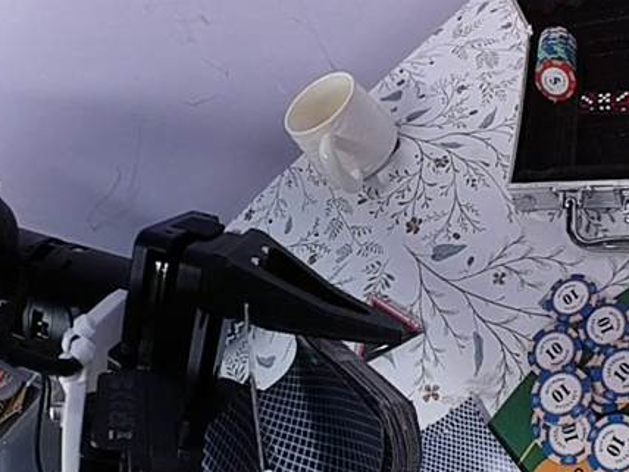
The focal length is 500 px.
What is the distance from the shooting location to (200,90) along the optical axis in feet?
2.032

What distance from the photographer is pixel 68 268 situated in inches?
7.37

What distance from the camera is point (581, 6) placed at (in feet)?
1.364

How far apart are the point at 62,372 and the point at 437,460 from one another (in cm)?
27.7

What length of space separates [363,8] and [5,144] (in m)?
0.509

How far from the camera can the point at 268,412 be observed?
19.7 cm

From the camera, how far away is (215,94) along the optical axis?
24.80 inches

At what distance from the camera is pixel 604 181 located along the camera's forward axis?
32.4cm

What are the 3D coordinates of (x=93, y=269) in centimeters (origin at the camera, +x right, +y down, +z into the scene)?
(-8.9, 1.3, 18.9)

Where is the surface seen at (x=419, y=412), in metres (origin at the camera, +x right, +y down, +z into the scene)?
(0.080, 0.129, 0.352)

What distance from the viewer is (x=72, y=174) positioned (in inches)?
24.00

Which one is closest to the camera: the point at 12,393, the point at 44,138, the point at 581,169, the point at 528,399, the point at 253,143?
the point at 528,399

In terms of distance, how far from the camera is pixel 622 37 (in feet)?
1.287

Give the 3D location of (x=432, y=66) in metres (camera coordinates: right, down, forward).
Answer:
(0.147, -0.207, 0.583)

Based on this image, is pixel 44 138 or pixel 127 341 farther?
pixel 44 138

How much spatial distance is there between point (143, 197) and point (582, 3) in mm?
591

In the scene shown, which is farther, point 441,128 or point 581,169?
point 441,128

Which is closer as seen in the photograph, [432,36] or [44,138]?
[44,138]

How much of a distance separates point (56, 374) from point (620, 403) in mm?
301

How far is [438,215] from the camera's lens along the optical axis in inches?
17.69

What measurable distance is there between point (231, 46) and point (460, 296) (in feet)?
1.387

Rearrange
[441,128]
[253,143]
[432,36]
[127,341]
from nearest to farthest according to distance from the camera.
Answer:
[127,341], [441,128], [432,36], [253,143]

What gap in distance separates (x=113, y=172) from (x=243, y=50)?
0.773ft
